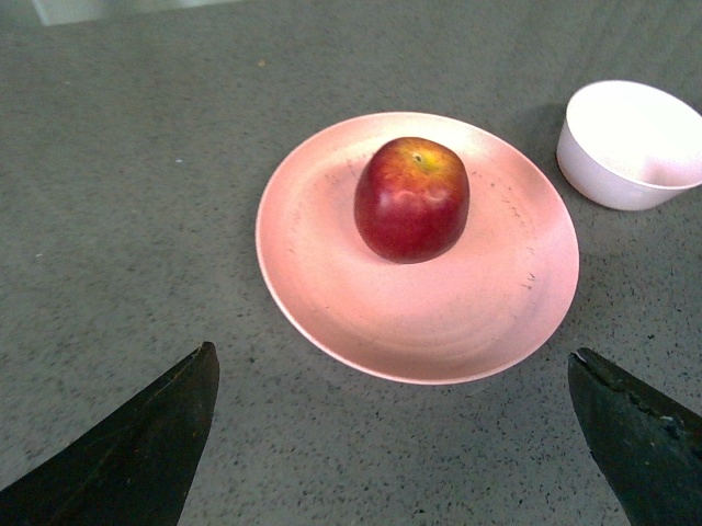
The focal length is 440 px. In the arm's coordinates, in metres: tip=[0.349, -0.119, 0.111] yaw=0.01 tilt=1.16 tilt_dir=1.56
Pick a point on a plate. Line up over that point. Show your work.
Plate: pixel (330, 297)
Going straight down, the gripper lands at: (343, 495)
Error right in the image ≈ -0.012 m
Error up in the image ≈ 0.121 m
Image right, in the arm's axes = (cos(yaw), sin(yaw)) = (cos(0.01), sin(0.01)) = (1.000, 0.010)
Image up, in the arm's axes = (-sin(yaw), cos(yaw)) = (-0.010, 1.000)
Move = error right × image right + error up × image up = -0.012 × (1.000, 0.010) + 0.121 × (-0.010, 1.000) = (-0.013, 0.121) m
Target = tip + move = (0.349, -0.119) + (-0.013, 0.121) = (0.336, 0.002) m
Length of the move = √((-0.013)² + 0.121²) = 0.122 m
Lined up already (within 0.02 m)? 0.122 ≥ 0.02, so no
